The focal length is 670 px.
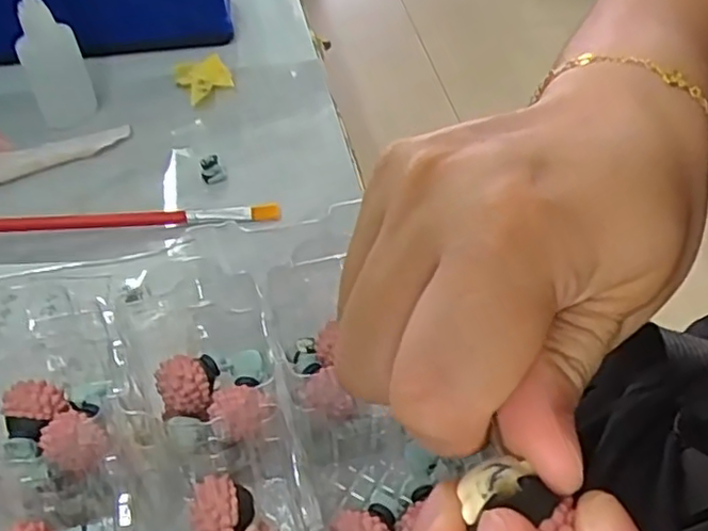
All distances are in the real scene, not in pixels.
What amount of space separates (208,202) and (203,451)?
16.1 cm

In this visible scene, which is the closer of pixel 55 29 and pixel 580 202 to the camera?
pixel 580 202

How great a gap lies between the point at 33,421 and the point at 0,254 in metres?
0.125

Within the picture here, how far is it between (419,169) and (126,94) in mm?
332

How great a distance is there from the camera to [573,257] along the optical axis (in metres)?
0.121

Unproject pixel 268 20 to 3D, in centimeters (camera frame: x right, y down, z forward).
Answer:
(-8.2, -23.3, 63.7)

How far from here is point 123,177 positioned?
0.361 m

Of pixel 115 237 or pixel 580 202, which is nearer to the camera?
pixel 580 202

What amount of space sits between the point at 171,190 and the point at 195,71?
0.103 meters

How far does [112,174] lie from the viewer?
36.1 cm

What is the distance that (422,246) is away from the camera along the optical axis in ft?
0.424

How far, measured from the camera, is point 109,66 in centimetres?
43.4

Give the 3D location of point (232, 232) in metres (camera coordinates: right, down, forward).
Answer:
(-0.058, -0.016, 0.323)

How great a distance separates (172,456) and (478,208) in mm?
141

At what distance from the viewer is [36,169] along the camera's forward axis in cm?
35.7

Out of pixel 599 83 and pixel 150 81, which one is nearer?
pixel 599 83

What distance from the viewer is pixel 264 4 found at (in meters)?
0.615

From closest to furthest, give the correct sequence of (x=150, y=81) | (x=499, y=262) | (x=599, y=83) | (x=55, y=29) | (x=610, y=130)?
(x=499, y=262) → (x=610, y=130) → (x=599, y=83) → (x=55, y=29) → (x=150, y=81)

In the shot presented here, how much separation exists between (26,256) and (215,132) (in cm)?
12.3

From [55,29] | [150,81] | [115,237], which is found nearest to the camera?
[115,237]

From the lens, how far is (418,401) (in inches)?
4.48

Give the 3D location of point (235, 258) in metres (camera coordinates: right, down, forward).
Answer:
(-0.057, -0.003, 0.321)

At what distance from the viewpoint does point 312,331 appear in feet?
0.817
